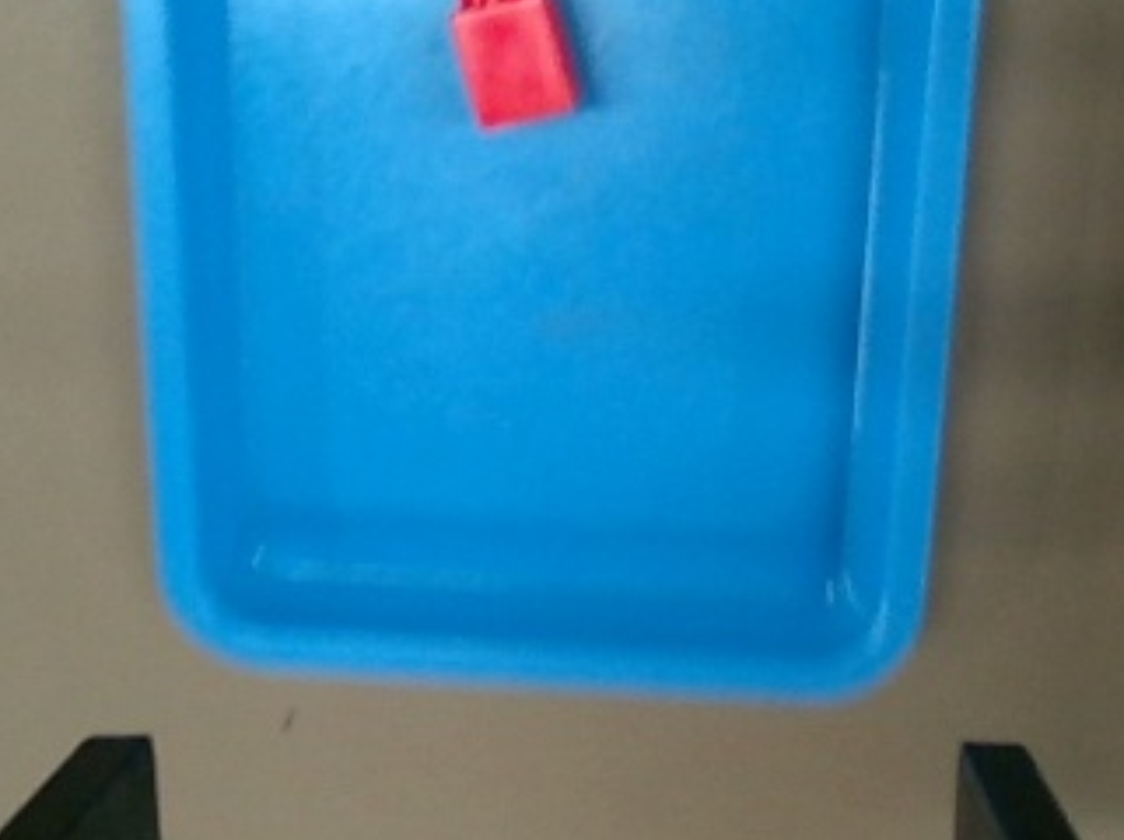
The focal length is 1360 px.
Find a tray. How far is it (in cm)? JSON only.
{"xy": [558, 365], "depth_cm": 47.3}
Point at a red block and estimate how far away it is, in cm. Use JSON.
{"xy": [516, 36], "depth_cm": 41.7}
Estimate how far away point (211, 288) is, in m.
0.458
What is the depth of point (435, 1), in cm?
44.3
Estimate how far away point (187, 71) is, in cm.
43.5
